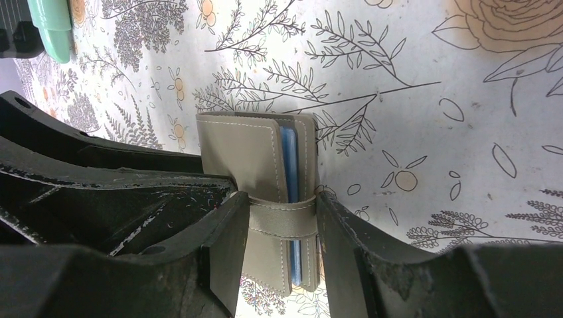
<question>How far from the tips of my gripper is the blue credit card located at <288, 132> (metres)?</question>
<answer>0.03 metres.</answer>
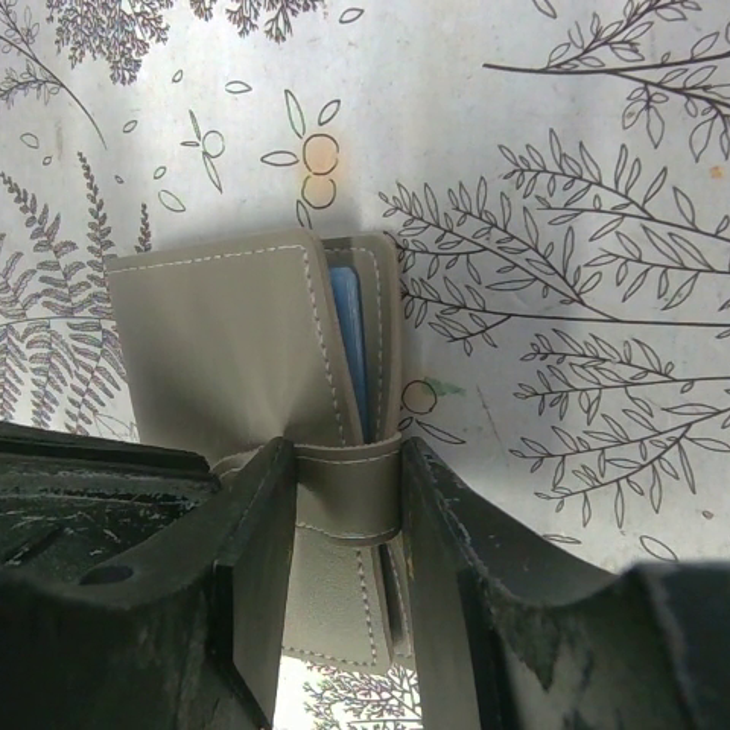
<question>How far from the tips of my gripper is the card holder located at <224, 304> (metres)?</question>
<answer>0.04 metres.</answer>
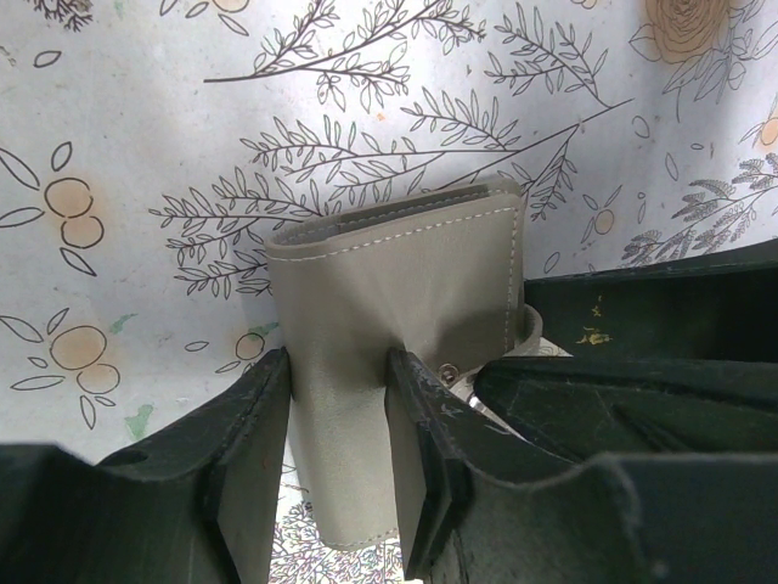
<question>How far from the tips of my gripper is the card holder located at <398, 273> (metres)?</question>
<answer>0.03 metres.</answer>
